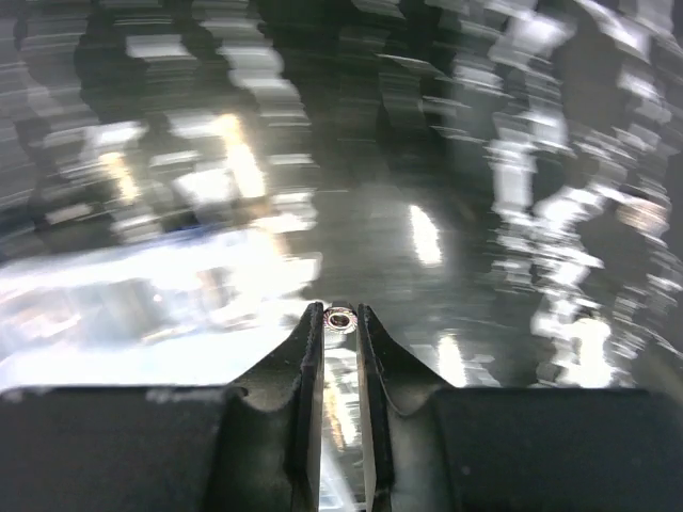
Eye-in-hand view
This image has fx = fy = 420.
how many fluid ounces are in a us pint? there are 16 us fluid ounces in a us pint.
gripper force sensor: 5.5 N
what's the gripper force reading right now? the gripper force sensor reads 5.5 N.
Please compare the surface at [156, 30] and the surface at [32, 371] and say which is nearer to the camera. It looks like the surface at [156, 30] is nearer.
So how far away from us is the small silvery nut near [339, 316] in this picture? Estimated at 5.8 in.
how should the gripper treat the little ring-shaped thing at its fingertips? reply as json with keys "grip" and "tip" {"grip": "light but steady", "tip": "keep it centred between the fingertips and move slowly so it doesn't slip out"}
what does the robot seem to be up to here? it seems to be picking up or carrying a small metallic ring-like part with its fingertips.
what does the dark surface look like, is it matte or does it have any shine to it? it's glossy, with bright streaky reflections of light across it.
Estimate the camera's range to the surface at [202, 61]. I'd estimate 7.1 in.
